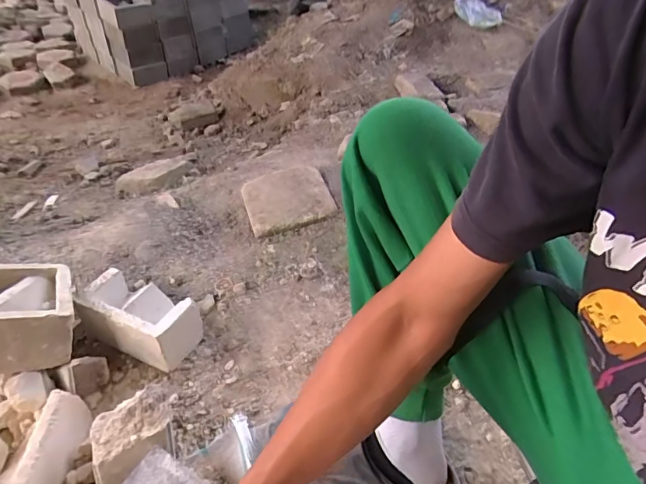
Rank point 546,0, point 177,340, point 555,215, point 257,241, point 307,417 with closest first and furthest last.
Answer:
point 555,215, point 307,417, point 177,340, point 257,241, point 546,0

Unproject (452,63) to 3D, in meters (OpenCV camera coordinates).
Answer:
(0.518, -0.714, 1.812)

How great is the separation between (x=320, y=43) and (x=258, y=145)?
54.0cm

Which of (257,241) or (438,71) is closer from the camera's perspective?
(257,241)

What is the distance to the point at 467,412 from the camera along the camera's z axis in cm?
70.7

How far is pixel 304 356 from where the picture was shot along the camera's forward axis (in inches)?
31.57

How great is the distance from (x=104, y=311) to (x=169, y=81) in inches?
78.88

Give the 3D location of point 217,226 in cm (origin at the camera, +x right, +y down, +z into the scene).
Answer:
(-25.3, -3.6, 108.7)

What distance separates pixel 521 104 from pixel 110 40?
94.37 inches

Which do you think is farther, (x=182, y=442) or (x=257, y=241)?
(x=257, y=241)

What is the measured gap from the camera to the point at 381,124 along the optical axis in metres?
0.437

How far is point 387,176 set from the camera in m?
0.440

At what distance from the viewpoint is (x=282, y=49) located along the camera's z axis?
1.906 m

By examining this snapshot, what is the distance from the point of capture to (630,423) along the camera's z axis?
306mm

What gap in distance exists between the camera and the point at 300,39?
1.930 m

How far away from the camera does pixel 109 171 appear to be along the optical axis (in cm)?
166.3

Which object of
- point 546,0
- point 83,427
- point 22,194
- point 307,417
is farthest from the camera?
point 546,0

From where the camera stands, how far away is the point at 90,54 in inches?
91.92

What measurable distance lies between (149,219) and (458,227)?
93.7 cm

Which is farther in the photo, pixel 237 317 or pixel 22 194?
pixel 22 194

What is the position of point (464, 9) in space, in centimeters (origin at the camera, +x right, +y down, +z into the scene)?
(62.7, -103.2, 201.5)

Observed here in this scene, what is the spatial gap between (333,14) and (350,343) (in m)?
2.056

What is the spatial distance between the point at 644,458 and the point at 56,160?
1983 millimetres
